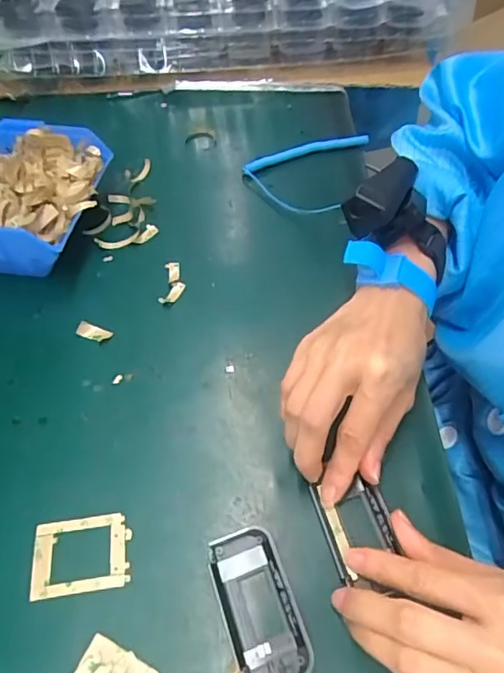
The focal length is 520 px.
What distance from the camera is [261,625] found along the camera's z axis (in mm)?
289

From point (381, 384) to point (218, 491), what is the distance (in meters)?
0.121

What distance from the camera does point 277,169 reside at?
48.6cm

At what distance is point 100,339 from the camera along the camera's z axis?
1.279 feet

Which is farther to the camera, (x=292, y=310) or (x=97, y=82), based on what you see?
(x=97, y=82)

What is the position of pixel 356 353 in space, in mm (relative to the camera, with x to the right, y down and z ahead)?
(61, 9, 301)

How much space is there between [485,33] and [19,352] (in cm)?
158.8

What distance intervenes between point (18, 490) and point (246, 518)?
0.144 metres

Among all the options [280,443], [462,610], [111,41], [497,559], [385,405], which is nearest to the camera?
[462,610]

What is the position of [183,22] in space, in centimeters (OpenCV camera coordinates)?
(-7.2, -32.7, 51.1)

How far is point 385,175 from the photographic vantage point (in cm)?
35.4

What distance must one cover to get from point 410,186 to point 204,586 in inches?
11.33

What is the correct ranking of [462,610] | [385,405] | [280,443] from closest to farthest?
[462,610] < [385,405] < [280,443]

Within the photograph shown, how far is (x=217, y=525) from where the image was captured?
0.320 m

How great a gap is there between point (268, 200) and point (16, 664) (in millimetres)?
372

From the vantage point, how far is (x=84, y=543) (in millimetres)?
316

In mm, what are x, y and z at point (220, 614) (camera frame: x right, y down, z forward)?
(-17, 148, 294)

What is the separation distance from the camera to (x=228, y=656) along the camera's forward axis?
286mm

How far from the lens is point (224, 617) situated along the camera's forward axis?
292mm

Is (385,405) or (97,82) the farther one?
(97,82)

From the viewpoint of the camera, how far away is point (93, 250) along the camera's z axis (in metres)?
0.435

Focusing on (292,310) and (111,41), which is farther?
(111,41)

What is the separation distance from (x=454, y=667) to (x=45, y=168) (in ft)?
1.389
